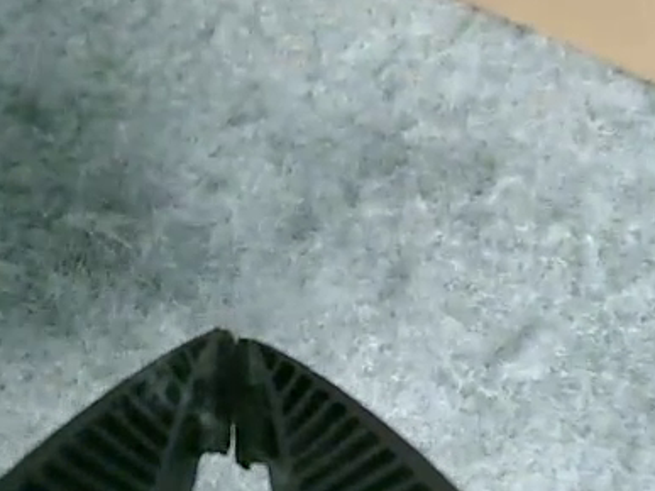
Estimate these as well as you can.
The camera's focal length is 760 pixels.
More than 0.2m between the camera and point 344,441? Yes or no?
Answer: no
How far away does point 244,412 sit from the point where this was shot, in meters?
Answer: 0.112
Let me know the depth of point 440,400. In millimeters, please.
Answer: 203
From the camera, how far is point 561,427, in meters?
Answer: 0.207
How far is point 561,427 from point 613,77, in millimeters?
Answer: 107
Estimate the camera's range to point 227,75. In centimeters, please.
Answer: 21.6
